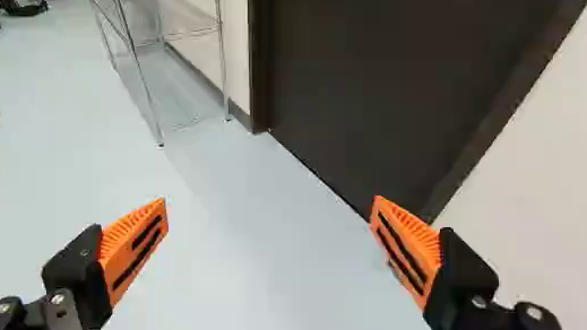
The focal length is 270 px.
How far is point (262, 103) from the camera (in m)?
1.355
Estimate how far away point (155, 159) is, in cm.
132.2
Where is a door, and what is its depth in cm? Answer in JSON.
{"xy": [379, 31], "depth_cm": 72.6}
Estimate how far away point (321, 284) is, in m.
0.893
